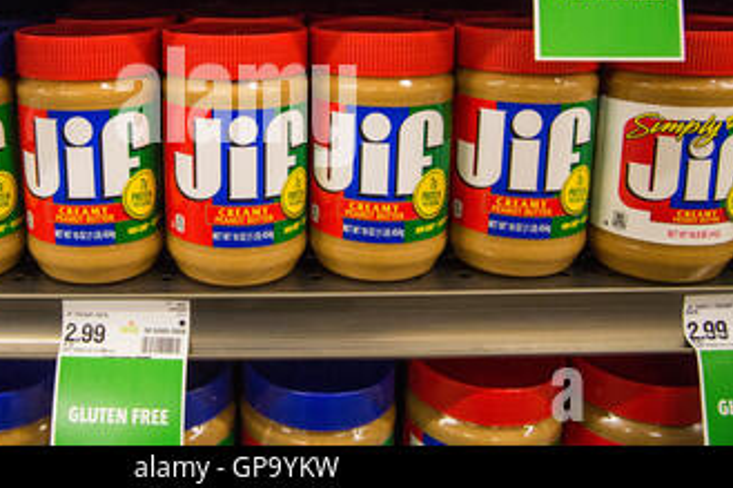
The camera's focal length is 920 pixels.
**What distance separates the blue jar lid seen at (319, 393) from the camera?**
Looks like 19.7in.

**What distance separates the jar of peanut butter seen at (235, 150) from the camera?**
Looks like 18.1in.

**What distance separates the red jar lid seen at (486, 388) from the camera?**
Looks like 19.6in.

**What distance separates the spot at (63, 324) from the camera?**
Looks like 18.9in.

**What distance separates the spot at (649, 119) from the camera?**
Looks like 18.2in.

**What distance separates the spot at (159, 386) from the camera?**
Looks like 18.4in.

